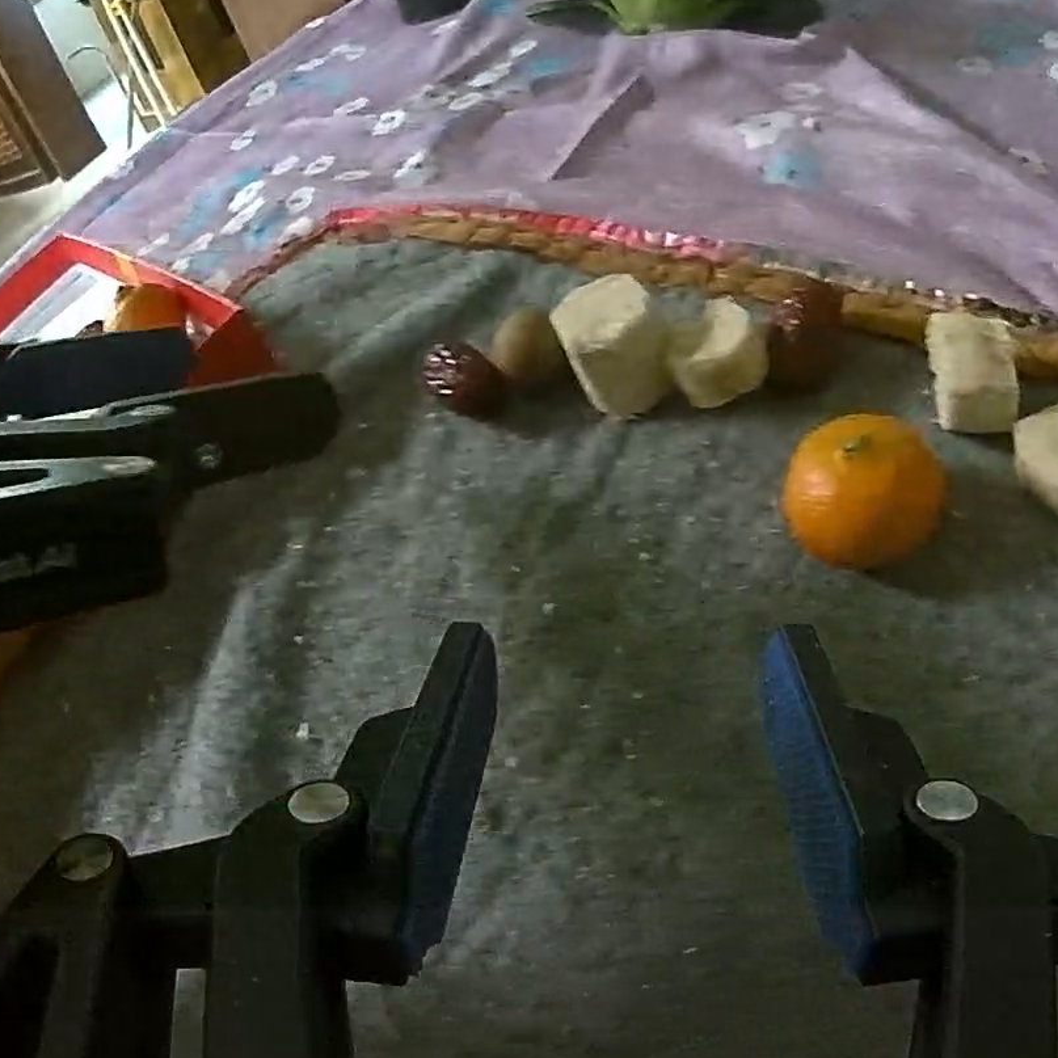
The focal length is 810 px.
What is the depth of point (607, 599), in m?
0.177
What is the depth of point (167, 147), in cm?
46.9
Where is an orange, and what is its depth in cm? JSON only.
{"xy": [860, 504], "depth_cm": 15.3}
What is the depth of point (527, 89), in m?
0.374
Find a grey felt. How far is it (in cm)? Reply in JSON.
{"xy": [635, 1024], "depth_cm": 11.7}
